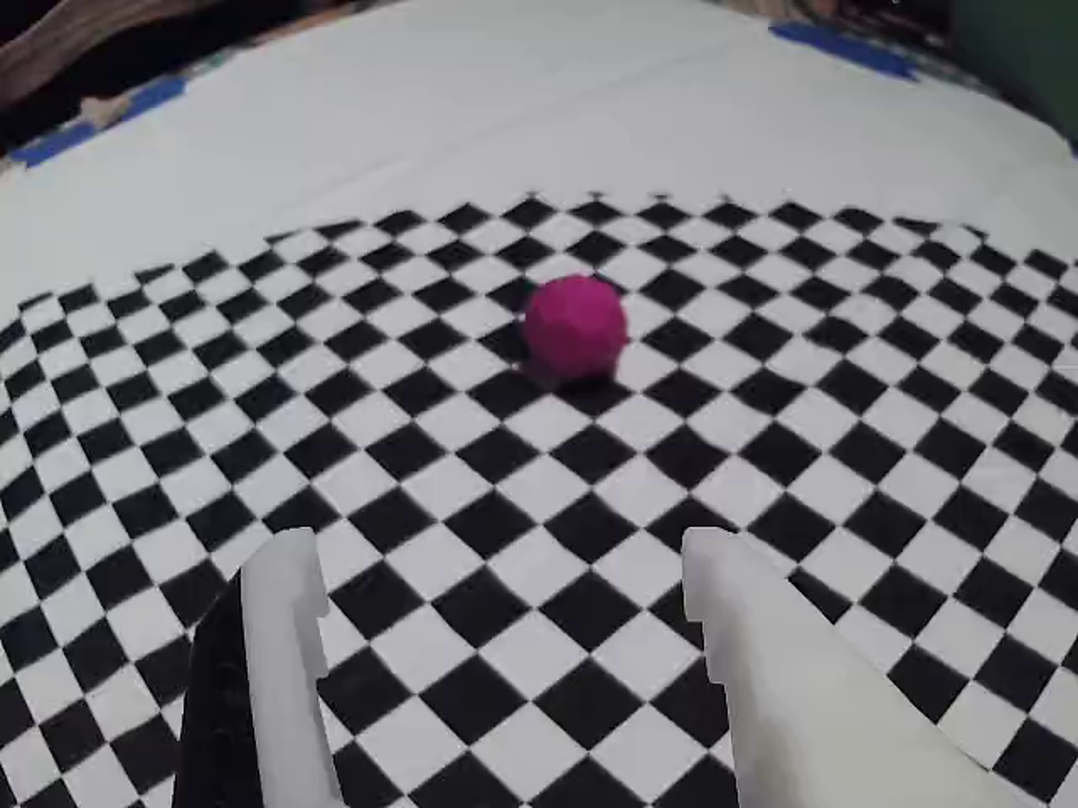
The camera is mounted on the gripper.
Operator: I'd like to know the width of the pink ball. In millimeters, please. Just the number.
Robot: 33
